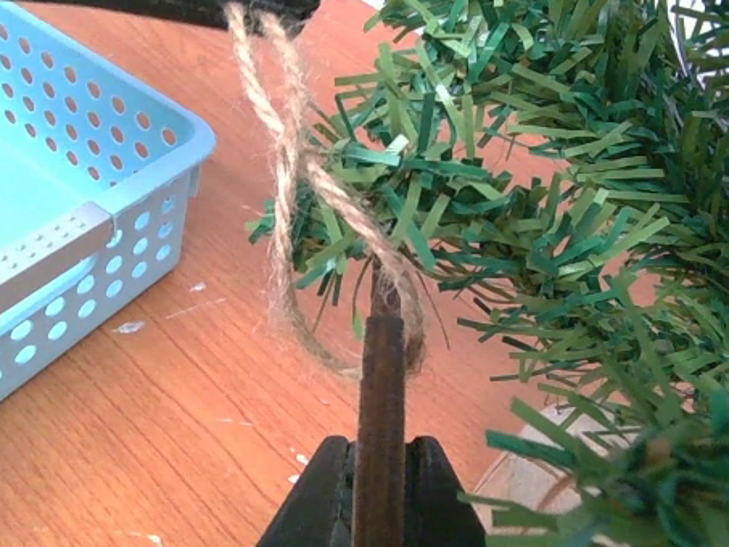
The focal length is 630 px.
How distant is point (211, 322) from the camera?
29.6cm

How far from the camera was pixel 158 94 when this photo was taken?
266mm

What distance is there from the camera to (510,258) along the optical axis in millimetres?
118

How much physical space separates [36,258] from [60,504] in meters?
0.093

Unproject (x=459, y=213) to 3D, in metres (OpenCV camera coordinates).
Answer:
(0.017, -0.011, 0.110)

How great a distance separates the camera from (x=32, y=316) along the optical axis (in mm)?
227

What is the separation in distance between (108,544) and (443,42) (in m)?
0.203

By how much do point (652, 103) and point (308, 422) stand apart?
0.194 m

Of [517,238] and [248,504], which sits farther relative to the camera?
[248,504]

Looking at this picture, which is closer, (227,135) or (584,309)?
(584,309)

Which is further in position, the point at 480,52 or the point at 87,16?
the point at 87,16

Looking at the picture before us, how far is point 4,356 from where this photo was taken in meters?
0.227

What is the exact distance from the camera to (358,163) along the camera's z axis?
0.346 ft

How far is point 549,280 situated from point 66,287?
185 mm

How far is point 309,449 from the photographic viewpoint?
0.264m

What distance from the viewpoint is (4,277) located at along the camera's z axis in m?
0.188

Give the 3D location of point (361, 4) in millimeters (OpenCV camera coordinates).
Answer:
(-3, -249, 572)

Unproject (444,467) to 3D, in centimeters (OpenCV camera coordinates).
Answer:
(1.0, 2.5, 8.2)

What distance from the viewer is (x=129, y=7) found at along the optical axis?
9.2cm

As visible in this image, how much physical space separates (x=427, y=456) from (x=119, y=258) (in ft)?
0.660

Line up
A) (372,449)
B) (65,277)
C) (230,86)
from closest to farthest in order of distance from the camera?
(372,449)
(65,277)
(230,86)

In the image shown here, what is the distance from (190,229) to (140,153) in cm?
5.8

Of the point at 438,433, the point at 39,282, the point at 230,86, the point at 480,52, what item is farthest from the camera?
the point at 230,86
